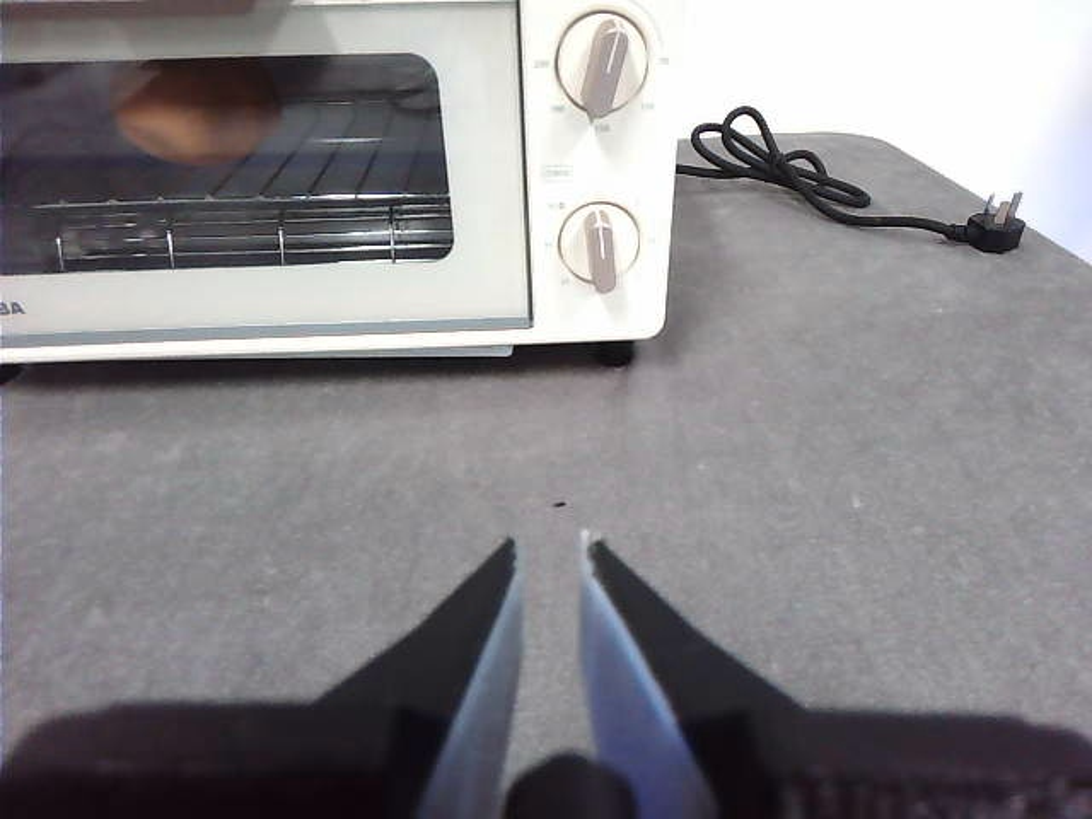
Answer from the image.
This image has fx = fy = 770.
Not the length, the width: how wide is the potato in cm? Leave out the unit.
4.1

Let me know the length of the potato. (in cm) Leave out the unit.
6.4

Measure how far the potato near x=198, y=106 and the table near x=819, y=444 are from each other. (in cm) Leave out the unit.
30.4

